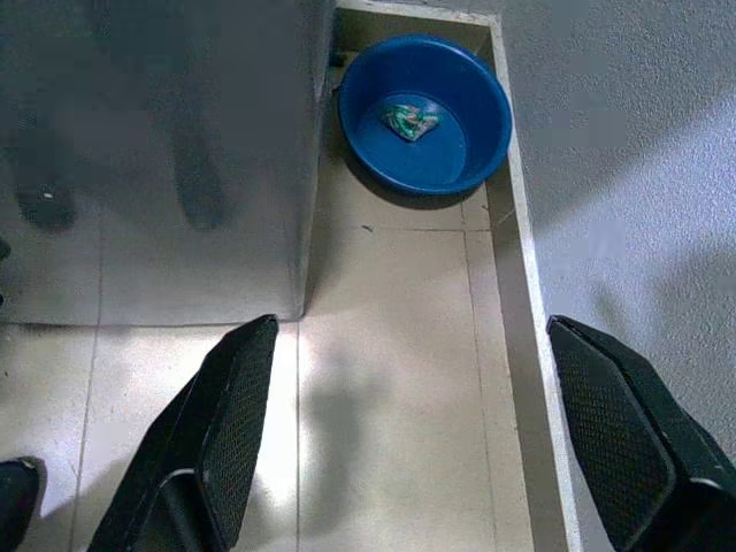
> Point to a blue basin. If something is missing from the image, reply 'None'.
427,116
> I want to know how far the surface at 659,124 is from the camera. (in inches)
17.3 inches
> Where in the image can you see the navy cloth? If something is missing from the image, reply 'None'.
None
